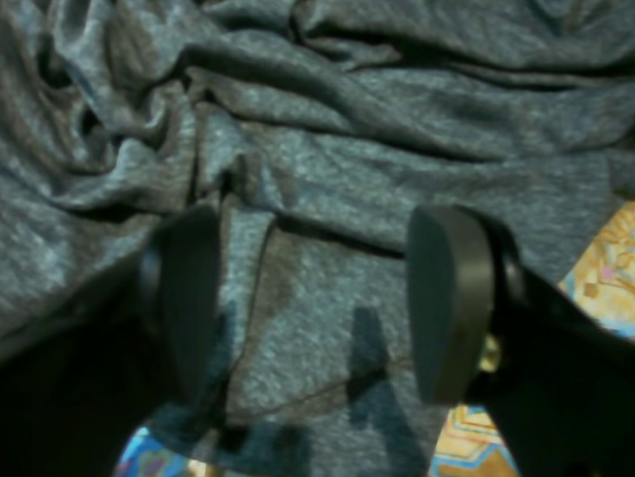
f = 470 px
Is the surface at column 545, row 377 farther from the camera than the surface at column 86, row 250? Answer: No.
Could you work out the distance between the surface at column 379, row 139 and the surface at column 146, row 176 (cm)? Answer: 11.1 centimetres.
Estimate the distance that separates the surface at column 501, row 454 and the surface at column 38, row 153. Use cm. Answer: 22.0 centimetres.
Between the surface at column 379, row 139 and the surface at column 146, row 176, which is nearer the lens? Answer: The surface at column 146, row 176.
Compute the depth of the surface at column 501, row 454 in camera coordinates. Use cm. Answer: 19.0 centimetres.
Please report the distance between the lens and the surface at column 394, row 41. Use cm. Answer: 24.7 centimetres.
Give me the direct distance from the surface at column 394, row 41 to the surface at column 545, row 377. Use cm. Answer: 21.4 centimetres.
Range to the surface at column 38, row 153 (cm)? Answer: 17.9 centimetres.
